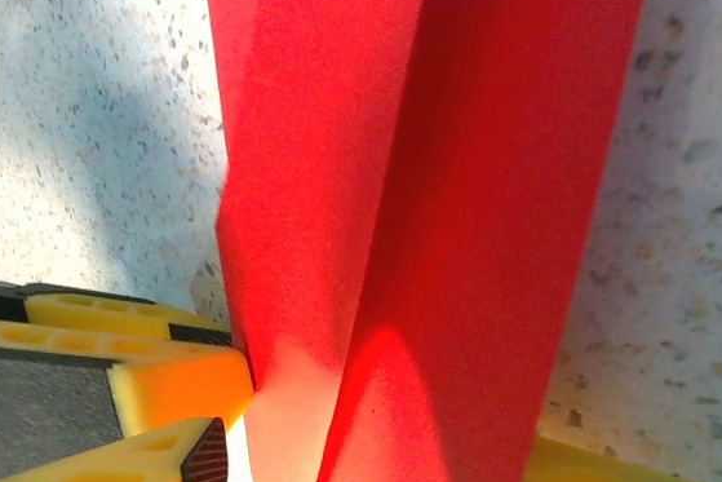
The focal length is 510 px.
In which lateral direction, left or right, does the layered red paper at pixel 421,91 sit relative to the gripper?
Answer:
Going by the photo, right.
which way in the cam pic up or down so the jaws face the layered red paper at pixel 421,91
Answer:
It has to go up to point at the layered red paper at pixel 421,91.
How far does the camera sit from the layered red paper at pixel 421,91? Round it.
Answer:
Its depth is about 8 cm.
